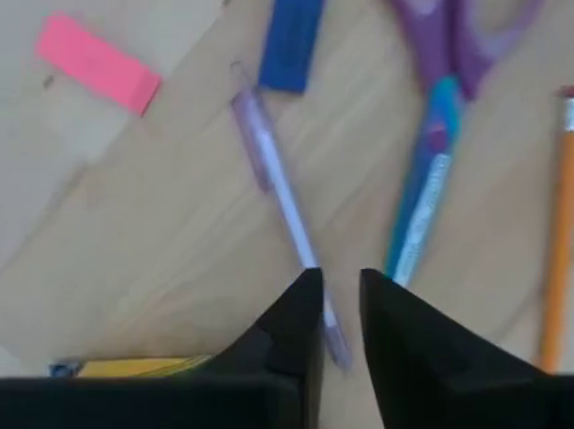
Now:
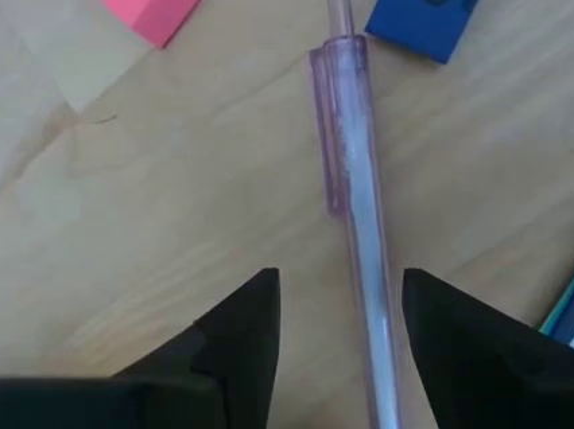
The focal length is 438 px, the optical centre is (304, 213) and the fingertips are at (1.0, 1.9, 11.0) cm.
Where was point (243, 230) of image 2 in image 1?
[207, 215]
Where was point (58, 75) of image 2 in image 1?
[76, 144]
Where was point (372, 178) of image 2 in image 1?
[281, 166]
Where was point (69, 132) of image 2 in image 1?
[87, 178]
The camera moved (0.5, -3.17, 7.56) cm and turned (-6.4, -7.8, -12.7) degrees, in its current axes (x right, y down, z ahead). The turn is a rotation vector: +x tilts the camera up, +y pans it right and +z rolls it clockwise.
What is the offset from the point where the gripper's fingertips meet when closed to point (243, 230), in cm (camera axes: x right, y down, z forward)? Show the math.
Match in image 1: (207, 215)
Lens distortion: small
Without the rotation = (207, 215) rotated by (6.4, 7.8, 12.7) degrees = (274, 152)
Shift in y = 152 − 230 = -78 px
Pixels from centre = 152 − 213 = -61 px
Depth = (focal length × move down − pixels from centre × move ahead) / shift = (438 × (-3.17) − (-61) × 7.56) / (-78) = (-1388.46 − (-461.16)) / (-78) = -927.3 / (-78) = 11.9 cm
Right of the camera = (x − centre x) × depth / focal length = (243 − 304) × 11.9 / 438 = -1.7 cm
Down from the camera = (y − centre y) × depth / focal length = (230 − 213) × 11.9 / 438 = 0.5 cm
From the fingertips = (right, down, depth) − fingertips = (-1.7, 0.5, 11.9) − (1.0, 1.9, 11.0) = (-2.7, -1.4, 0.9) cm
Between the fingers? maybe
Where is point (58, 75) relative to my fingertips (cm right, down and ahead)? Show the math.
Match in image 1: (76, 144)
Lens distortion: small
Without the rotation = (76, 144) rotated by (6.4, 7.8, 12.7) degrees = (166, 57)
Shift in x = 166 − 58 = 108 px
Pixels from centre = 166 − 304 = -138 px
Depth = (focal length × move right − pixels from centre × move ahead) / shift = (438 × 0.5 − (-138) × 7.56) / 108 = (219 − (-1043.28)) / 108 = 1262.28 / 108 = 11.7 cm
Right of the camera = (x − centre x) × depth / focal length = (58 − 304) × 11.7 / 438 = -6.6 cm
Down from the camera = (y − centre y) × depth / focal length = (75 − 213) × 11.7 / 438 = -3.7 cm
From the fingertips = (right, down, depth) − fingertips = (-6.6, -3.7, 11.7) − (1.0, 1.9, 11.0) = (-7.6, -5.6, 0.7) cm
Between the fingers? no
